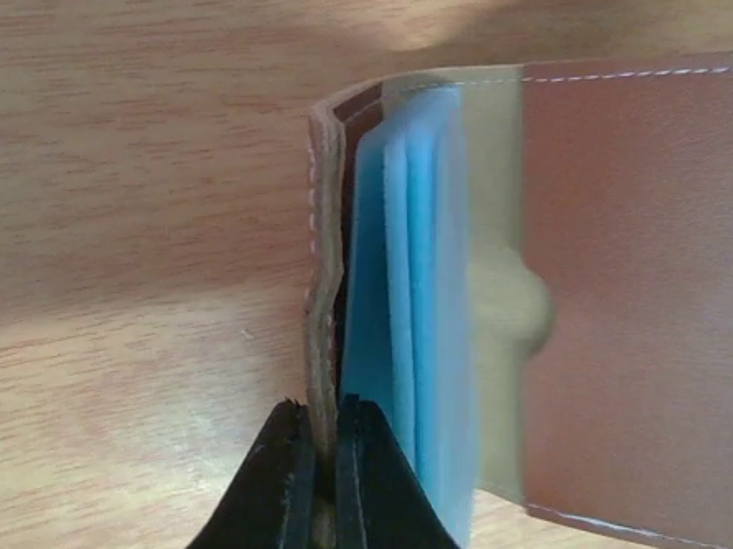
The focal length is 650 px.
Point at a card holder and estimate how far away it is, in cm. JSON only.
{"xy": [672, 193], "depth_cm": 11.4}
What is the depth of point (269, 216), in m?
0.145
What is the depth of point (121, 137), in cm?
13.9
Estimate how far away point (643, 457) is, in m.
0.129
